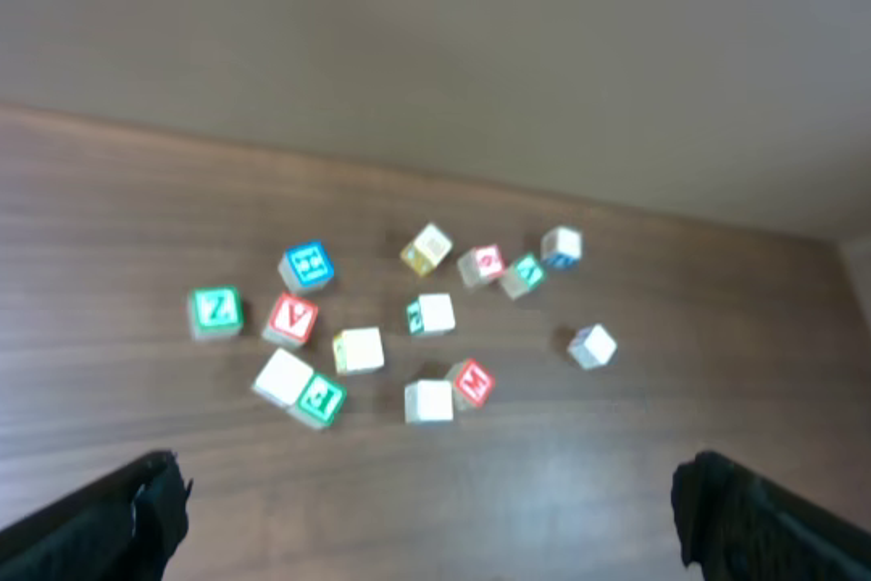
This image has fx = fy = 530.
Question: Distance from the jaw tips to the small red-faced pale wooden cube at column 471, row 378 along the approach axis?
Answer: Around 11.8in to go.

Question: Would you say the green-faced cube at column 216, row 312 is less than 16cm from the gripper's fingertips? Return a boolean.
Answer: false

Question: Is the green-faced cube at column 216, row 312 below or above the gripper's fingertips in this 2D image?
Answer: The green-faced cube at column 216, row 312 appears above the gripper's fingertips in the 2D image.

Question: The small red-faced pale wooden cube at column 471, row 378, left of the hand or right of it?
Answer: Right, that's it.

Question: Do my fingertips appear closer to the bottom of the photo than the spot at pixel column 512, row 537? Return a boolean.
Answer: False.

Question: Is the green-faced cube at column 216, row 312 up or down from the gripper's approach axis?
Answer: It's down.

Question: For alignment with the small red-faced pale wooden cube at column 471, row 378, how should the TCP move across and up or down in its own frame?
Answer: It's 1.1in right and 7.5in down.

